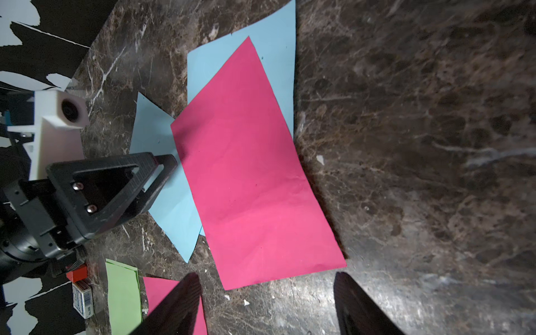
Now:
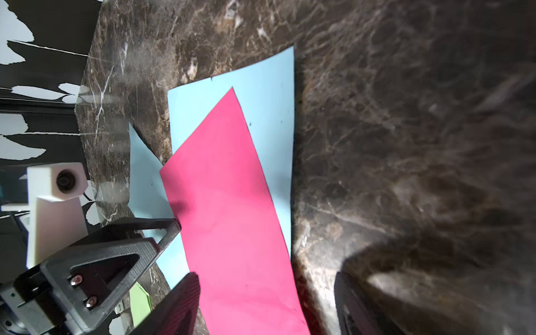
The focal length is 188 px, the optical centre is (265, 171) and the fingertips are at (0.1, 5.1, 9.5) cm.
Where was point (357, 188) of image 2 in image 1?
[334, 76]
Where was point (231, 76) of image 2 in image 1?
[248, 29]
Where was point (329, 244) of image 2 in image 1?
[318, 121]
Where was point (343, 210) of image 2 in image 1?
[326, 94]
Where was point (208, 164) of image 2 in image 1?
[224, 100]
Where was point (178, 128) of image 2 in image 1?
[196, 80]
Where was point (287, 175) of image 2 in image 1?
[290, 84]
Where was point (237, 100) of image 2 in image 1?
[252, 44]
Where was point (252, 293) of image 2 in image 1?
[260, 187]
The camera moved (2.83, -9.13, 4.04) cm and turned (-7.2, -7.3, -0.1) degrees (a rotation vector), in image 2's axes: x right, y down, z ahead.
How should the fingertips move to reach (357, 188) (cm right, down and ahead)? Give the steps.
Match in image 1: (334, 76)
Lens distortion: small, but non-square pixels can throw off triangulation
Estimated depth ≈ 8.5 cm
Right of the camera = (x - centre x) * depth / focal length = (357 - 265) * 8.5 / 188 = 4.2 cm
Down from the camera = (y - centre y) * depth / focal length = (188 - 171) * 8.5 / 188 = 0.8 cm
From the fingertips = (right, down, depth) - fingertips = (4.2, 0.8, 8.5) - (0.1, 5.1, 9.5) = (4.1, -4.3, -1.0) cm
Would the fingertips close on that exact spot? no
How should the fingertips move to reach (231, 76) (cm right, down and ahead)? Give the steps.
Match in image 1: (248, 29)
Lens distortion: small, but non-square pixels can throw off triangulation
Estimated depth ≈ 12.4 cm
Right of the camera ≈ -2.2 cm
Down from the camera ≈ -5.9 cm
From the fingertips = (right, down, depth) - fingertips = (-2.2, -5.9, 12.4) - (0.1, 5.1, 9.5) = (-2.3, -11.0, 2.9) cm
Would the fingertips close on that exact spot? no
